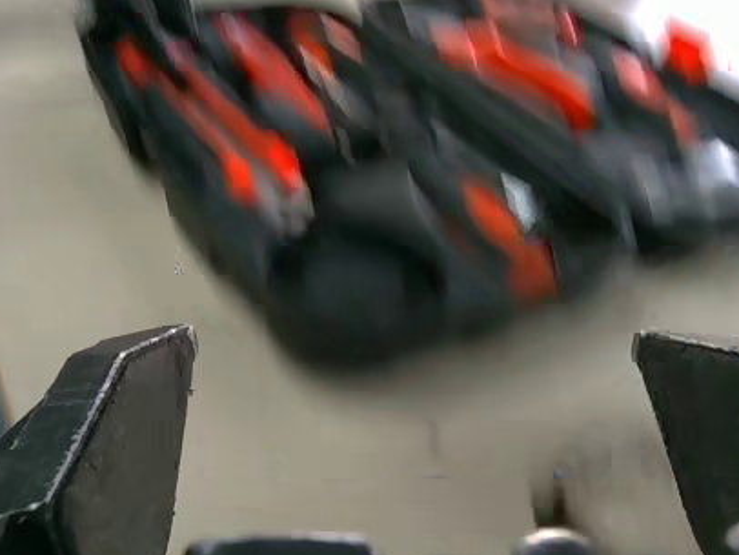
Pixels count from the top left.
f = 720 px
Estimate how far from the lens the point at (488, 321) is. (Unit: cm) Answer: 23.0
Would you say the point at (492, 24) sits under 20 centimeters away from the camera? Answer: no
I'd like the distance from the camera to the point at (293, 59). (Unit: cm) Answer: 35.3
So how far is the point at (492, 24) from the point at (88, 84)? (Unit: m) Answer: 0.207
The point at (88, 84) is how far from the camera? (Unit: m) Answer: 0.321
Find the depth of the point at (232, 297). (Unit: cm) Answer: 23.0
